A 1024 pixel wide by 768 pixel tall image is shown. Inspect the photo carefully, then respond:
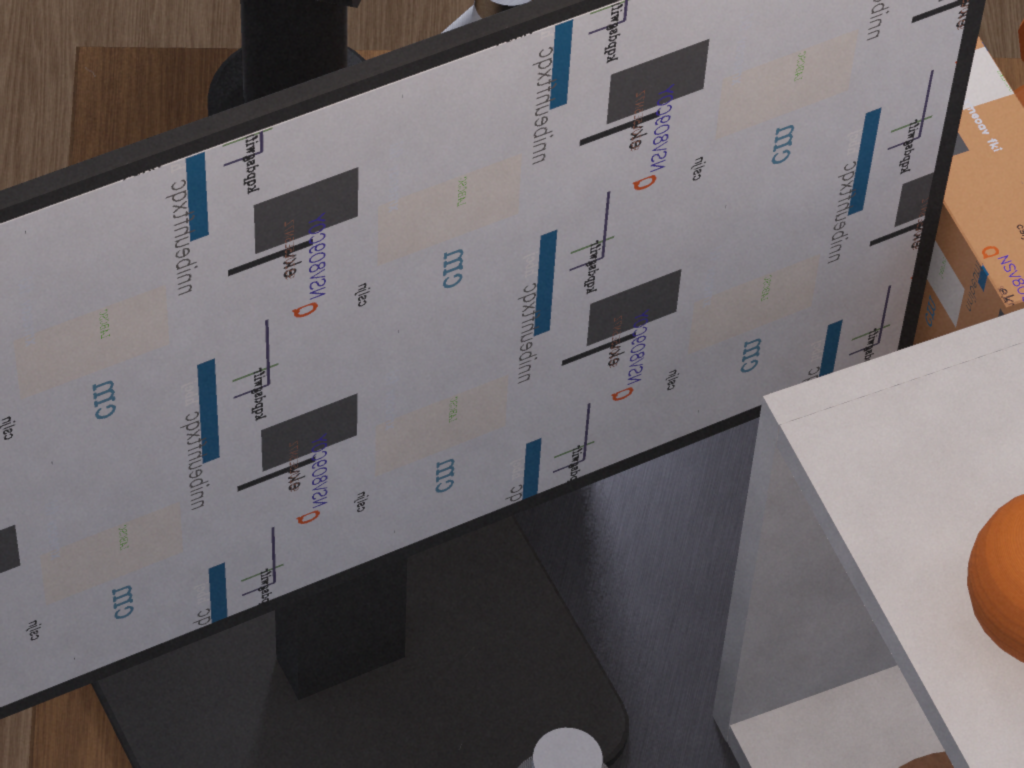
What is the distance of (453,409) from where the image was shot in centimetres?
162.3

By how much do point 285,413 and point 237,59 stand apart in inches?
17.50

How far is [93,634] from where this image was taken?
1630 millimetres

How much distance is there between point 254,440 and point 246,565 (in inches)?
3.67

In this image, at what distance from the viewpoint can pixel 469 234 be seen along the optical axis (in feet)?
5.001

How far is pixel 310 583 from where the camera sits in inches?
66.20

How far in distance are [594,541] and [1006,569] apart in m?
0.409

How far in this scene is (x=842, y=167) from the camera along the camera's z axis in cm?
161.7

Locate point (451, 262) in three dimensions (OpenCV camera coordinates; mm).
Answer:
(-24, -49, 1534)

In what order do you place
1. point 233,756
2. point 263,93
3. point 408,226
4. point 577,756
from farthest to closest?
1. point 263,93
2. point 233,756
3. point 577,756
4. point 408,226

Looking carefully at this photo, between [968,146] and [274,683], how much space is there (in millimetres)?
408

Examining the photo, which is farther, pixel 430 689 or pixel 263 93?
pixel 263 93

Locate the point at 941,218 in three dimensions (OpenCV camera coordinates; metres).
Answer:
(0.190, -0.073, 1.692)

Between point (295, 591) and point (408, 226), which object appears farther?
point (295, 591)

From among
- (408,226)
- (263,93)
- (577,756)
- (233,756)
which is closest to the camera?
(408,226)

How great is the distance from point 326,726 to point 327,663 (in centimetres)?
3.1

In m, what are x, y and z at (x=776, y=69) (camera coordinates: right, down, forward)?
(0.106, -0.126, 1.535)

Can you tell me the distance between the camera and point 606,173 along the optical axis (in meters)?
1.536

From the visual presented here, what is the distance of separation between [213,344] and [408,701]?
334 millimetres

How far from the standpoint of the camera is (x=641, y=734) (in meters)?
1.789

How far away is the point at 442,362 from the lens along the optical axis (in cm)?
159.0

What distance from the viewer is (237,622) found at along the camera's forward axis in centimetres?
167.9

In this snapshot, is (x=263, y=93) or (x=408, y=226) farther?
(x=263, y=93)
